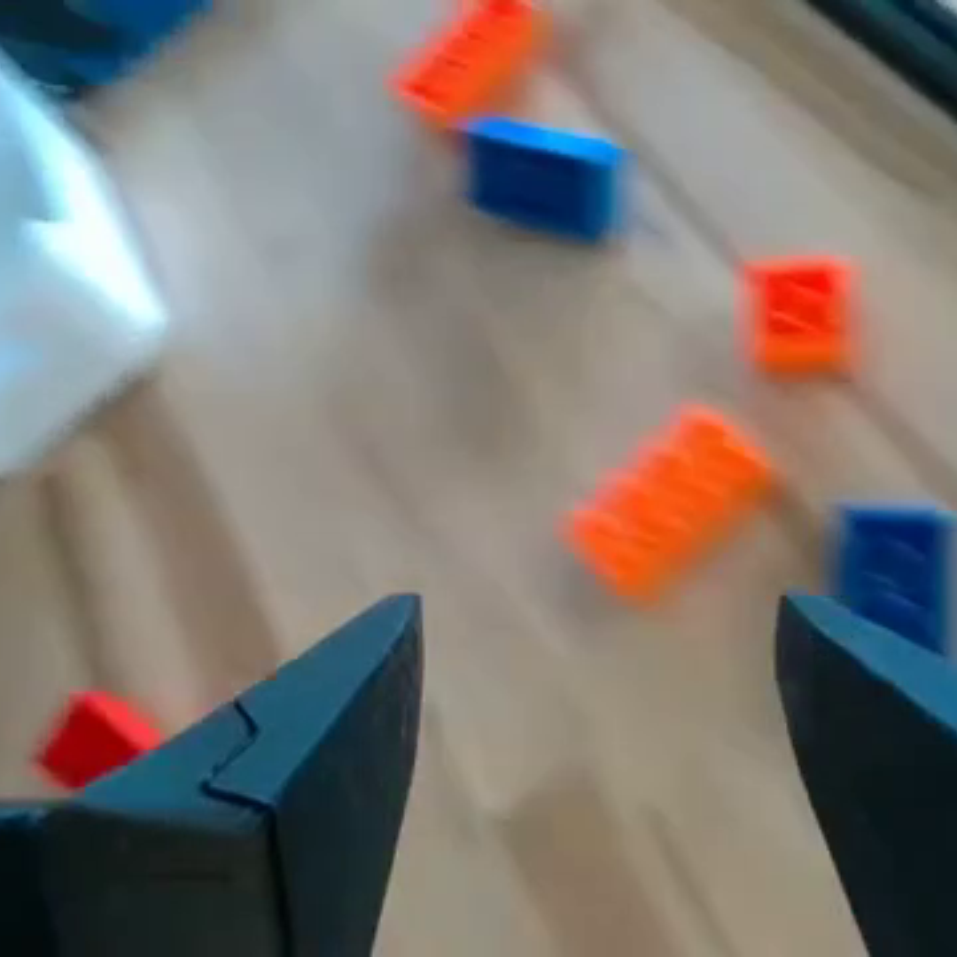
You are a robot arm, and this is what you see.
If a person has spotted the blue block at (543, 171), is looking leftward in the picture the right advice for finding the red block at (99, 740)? Yes.
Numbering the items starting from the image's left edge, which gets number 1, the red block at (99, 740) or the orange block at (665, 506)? The red block.
